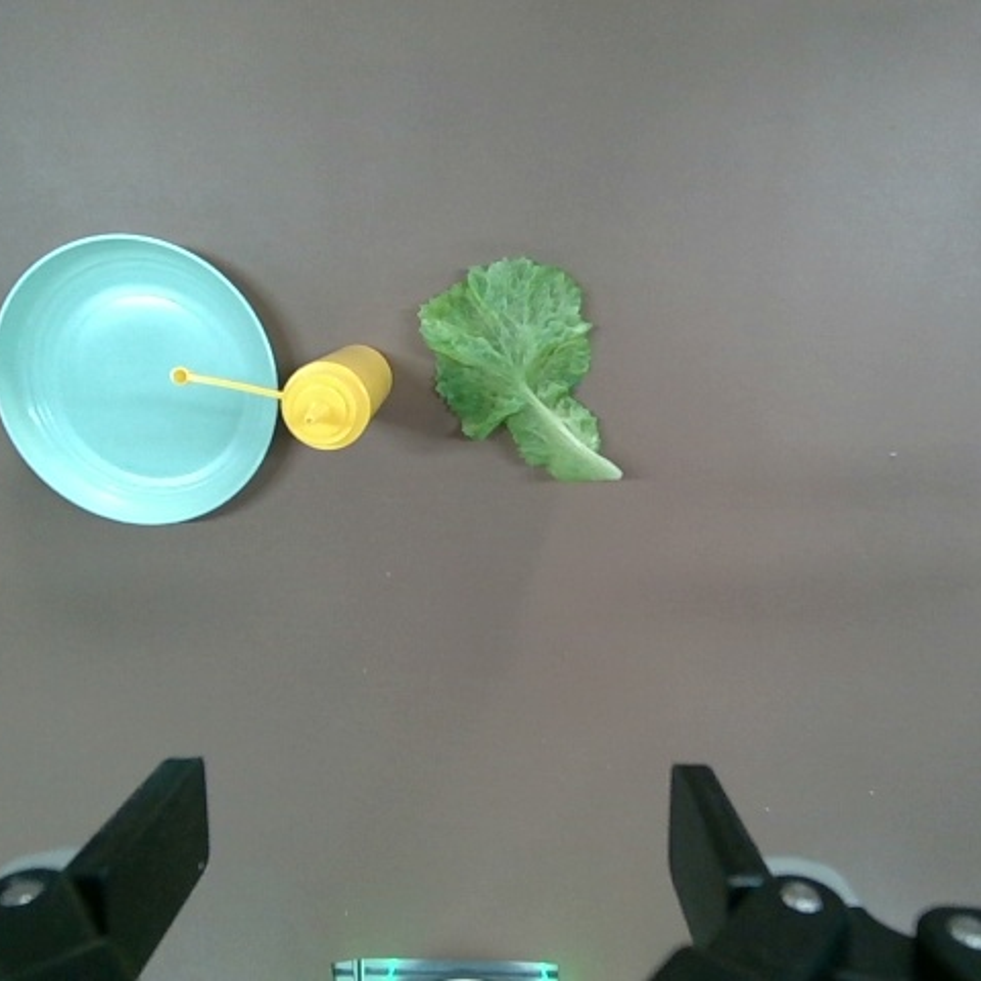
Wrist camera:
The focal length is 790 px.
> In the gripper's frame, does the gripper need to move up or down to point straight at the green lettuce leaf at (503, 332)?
Up
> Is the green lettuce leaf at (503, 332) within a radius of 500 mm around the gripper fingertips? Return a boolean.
True
